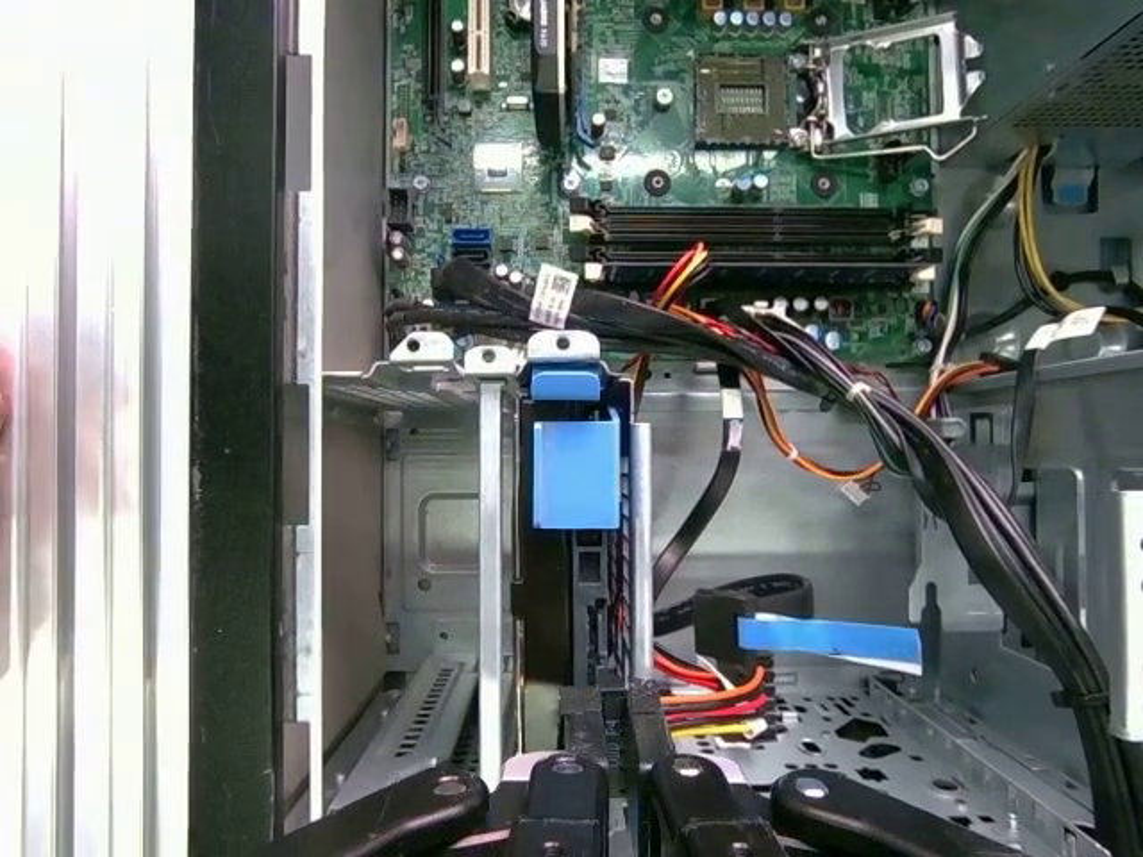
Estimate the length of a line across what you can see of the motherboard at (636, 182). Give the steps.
Real size ~ 24.2 cm
Edge pixels: (386, 182), (931, 182)
Size in pixels = 931 - 386 = 545 px
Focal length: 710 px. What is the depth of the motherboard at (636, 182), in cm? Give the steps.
Distance from the camera = focal length * real size / size in pixels = 710 * 24.2 / 545 = 31.5 cm
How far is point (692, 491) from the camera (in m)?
0.328
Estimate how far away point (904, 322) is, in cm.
31.5
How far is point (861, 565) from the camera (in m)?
0.329
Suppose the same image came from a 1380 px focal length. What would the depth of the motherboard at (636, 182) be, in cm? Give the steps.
Distance from the camera = focal length * real size / size in pixels = 1380 * 24.2 / 545 = 61.3 cm
